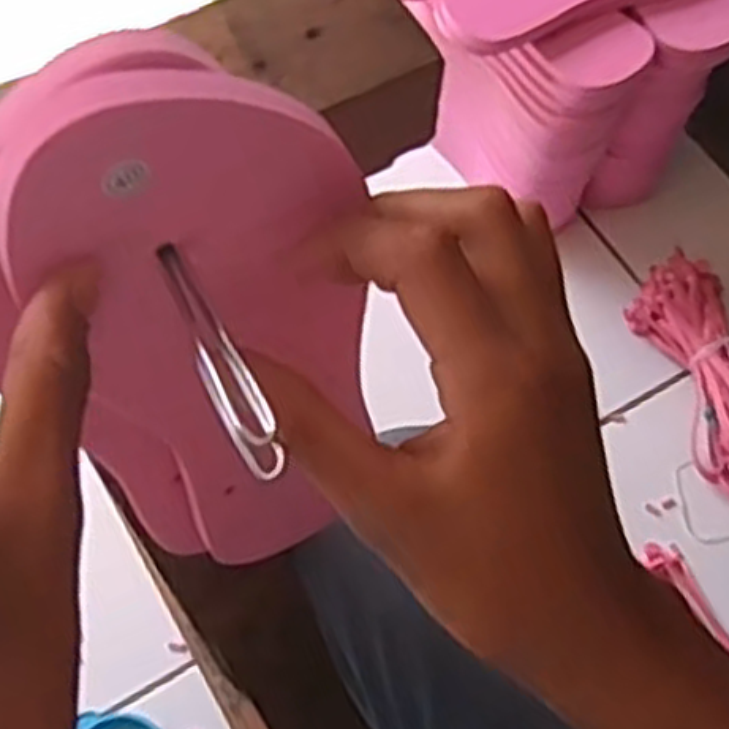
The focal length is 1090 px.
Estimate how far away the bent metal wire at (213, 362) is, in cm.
26.2
